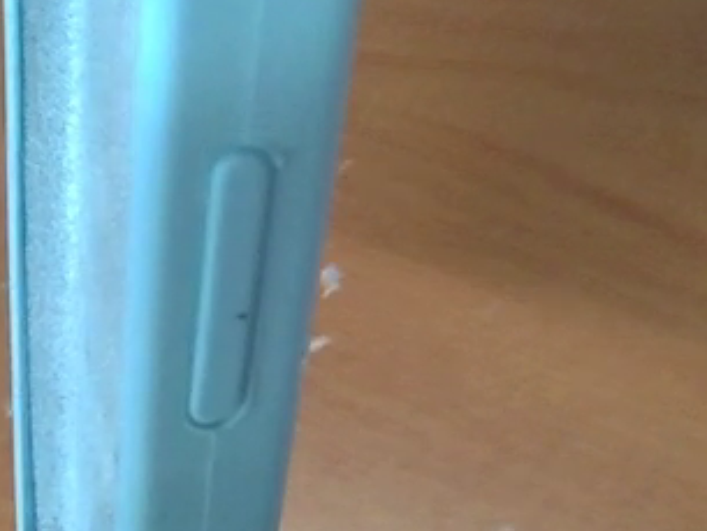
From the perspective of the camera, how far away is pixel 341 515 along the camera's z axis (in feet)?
0.767

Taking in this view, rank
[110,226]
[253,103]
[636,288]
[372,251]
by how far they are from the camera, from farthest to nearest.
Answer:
1. [372,251]
2. [636,288]
3. [110,226]
4. [253,103]

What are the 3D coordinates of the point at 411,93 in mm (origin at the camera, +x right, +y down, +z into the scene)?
(14, -42, 233)

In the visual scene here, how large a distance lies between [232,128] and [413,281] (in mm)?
184

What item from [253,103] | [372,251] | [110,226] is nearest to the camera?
[253,103]

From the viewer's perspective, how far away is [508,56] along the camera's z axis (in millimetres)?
225

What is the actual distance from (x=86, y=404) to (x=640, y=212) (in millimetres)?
140

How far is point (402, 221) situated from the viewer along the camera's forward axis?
9.13 inches

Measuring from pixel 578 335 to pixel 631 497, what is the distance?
38 millimetres

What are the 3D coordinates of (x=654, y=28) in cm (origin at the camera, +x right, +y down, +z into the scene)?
(6.5, -5.2, 21.5)

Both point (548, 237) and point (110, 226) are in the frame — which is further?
point (548, 237)

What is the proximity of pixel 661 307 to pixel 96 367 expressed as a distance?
0.139m

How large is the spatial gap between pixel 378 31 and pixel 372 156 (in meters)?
0.032

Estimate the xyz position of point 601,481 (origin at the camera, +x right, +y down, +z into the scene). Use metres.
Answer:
(0.055, 0.049, 0.213)

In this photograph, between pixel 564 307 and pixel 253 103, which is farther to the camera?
pixel 564 307

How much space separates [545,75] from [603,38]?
14 mm

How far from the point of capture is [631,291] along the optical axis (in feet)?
0.701

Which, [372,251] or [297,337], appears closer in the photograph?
[297,337]

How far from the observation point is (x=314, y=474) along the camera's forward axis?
0.776 feet

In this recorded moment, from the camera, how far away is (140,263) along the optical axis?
0.166 feet

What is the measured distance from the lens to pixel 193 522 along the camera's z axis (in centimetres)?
5.9

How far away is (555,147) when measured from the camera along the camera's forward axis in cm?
22.1

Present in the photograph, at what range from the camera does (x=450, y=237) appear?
228mm
